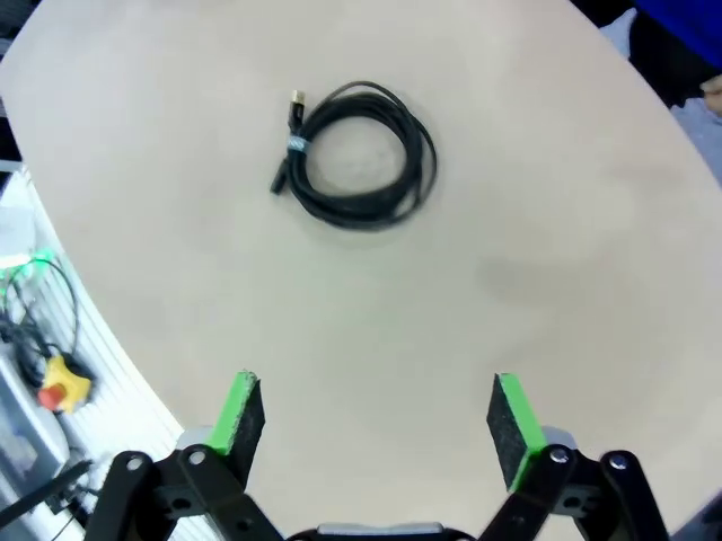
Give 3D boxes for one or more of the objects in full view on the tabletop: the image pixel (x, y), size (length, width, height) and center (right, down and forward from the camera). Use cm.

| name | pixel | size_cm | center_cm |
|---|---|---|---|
| coiled black cable | [390, 205] | [13.4, 13.3, 2.2] | [-0.2, -10.2, 33.8] |

